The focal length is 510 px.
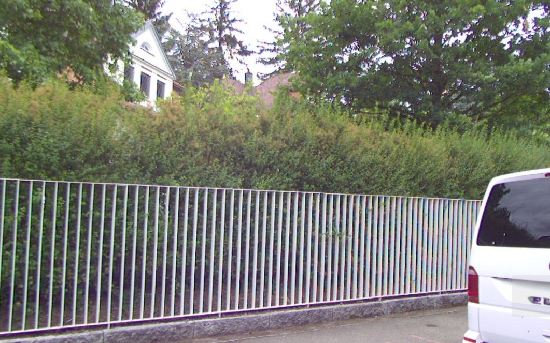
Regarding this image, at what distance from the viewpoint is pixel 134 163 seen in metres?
5.69

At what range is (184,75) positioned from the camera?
6.37 meters

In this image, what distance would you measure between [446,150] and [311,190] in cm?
325

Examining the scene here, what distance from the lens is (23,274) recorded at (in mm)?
4922

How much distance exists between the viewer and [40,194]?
503cm

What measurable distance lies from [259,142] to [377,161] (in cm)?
196

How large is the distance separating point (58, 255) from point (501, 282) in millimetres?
4222

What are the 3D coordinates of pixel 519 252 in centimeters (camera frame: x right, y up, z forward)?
(197, -64, 426)

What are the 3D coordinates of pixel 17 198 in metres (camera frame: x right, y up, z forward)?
(-2.55, -0.25, 4.89)

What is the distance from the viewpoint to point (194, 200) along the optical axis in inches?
248

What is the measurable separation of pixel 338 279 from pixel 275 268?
1.05 meters

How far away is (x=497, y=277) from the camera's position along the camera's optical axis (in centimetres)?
444

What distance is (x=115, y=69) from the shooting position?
19.6ft

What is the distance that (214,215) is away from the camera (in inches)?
246

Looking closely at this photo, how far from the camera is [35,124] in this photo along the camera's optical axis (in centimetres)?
495

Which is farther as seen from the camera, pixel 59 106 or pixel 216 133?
pixel 216 133

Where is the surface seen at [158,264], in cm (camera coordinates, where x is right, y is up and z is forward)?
(-139, -107, 596)

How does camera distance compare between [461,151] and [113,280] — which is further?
[461,151]

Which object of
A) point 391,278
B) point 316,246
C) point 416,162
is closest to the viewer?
point 316,246

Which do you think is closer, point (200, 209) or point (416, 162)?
point (200, 209)

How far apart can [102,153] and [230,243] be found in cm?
215

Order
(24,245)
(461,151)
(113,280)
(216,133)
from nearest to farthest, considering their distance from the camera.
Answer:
(24,245) < (113,280) < (216,133) < (461,151)

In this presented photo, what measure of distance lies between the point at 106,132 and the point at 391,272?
4559mm
